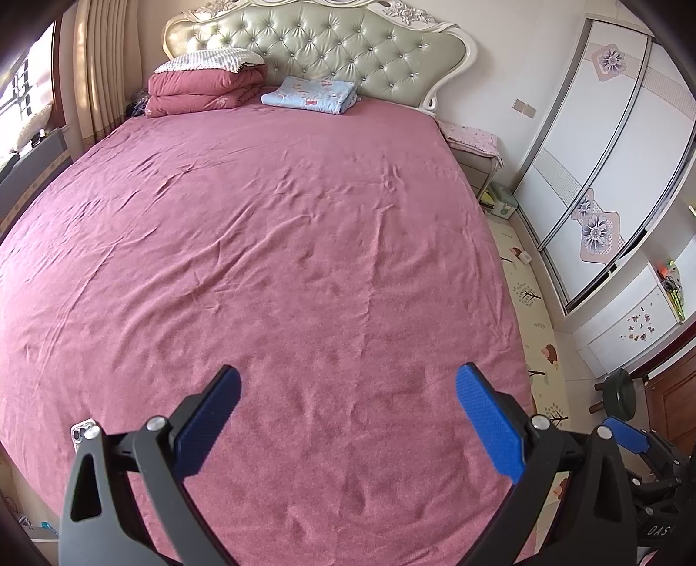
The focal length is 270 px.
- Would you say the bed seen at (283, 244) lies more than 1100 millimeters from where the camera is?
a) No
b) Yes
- a
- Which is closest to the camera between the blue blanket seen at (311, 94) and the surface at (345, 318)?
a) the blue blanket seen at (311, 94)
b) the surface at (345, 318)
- b
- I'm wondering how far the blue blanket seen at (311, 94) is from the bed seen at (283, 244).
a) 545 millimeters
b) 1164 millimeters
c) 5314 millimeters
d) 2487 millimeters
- b
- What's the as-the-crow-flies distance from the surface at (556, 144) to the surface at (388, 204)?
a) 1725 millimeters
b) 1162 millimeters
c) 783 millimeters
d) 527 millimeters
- a
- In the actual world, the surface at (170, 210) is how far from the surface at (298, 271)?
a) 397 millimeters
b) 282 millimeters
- a
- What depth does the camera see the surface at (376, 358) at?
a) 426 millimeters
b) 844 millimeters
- a
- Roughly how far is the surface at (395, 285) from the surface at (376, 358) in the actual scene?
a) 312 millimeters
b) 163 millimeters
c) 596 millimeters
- b
